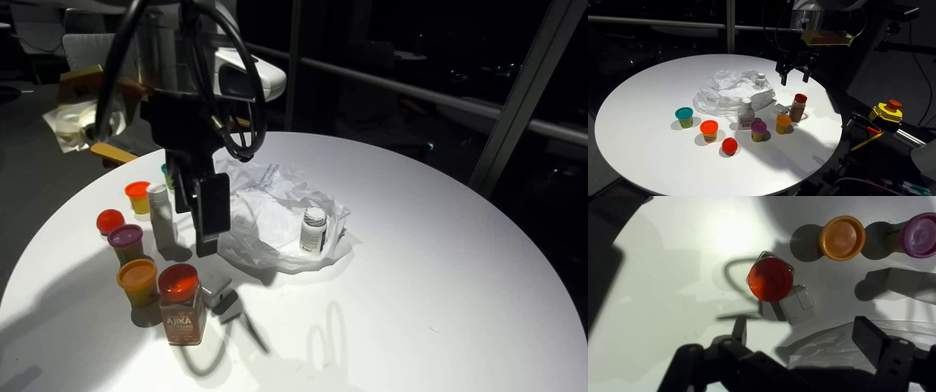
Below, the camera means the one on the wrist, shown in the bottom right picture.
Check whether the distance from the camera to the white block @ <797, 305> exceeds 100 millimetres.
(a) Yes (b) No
a
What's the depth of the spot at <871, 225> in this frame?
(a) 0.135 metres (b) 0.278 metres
b
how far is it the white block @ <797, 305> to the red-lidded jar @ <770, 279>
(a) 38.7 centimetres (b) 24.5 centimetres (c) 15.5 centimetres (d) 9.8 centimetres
d
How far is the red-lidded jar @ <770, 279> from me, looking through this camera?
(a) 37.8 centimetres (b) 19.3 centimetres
b
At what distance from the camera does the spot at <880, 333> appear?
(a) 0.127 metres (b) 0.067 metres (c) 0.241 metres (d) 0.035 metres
a
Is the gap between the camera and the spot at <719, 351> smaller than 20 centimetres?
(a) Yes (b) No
a
